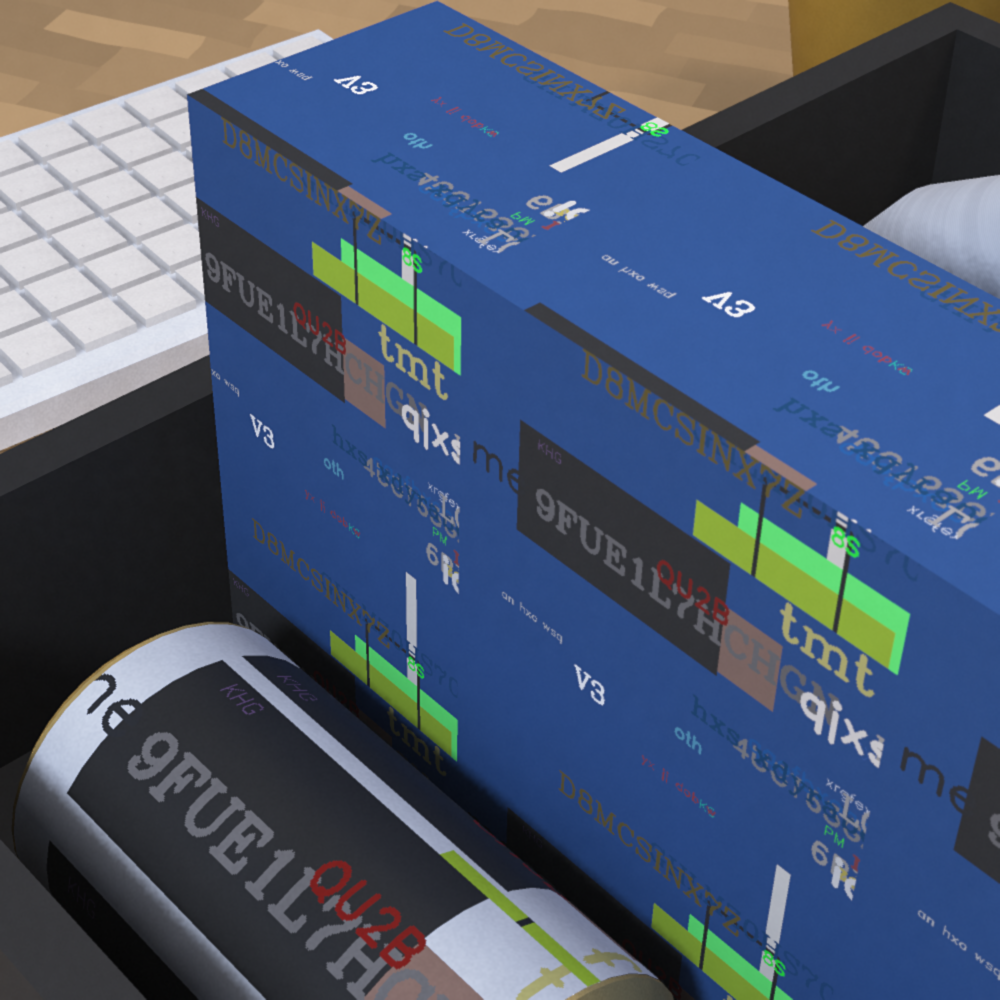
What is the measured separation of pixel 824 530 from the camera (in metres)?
0.281

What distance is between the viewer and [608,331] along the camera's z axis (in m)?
0.310

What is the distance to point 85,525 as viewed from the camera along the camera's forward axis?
0.430 meters

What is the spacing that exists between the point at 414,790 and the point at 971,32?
12.19 inches

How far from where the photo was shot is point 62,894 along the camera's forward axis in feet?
1.242

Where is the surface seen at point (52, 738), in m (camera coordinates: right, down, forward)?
(-0.084, 0.045, 0.378)

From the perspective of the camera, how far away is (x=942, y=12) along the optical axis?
0.576 metres

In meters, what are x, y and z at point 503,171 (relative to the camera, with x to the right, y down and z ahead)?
(0.001, -0.056, 0.346)

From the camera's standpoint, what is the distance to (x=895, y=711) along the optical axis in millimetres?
286

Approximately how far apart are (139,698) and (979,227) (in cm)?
18.4

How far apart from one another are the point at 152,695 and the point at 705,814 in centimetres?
10.8

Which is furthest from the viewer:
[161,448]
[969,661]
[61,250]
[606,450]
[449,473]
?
[61,250]

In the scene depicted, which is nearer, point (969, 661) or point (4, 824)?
point (969, 661)

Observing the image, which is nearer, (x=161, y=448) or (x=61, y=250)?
(x=161, y=448)

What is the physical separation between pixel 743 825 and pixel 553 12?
47.1cm

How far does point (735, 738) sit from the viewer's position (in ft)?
1.047

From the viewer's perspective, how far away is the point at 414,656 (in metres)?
0.389

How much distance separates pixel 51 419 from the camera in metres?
0.543

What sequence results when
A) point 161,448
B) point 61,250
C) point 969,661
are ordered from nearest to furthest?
point 969,661, point 161,448, point 61,250

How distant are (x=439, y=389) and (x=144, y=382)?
23.2cm

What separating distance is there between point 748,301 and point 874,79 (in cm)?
25.8

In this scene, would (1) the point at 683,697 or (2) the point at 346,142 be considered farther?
(2) the point at 346,142

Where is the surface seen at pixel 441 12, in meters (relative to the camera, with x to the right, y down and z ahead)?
(-0.011, -0.095, 0.392)
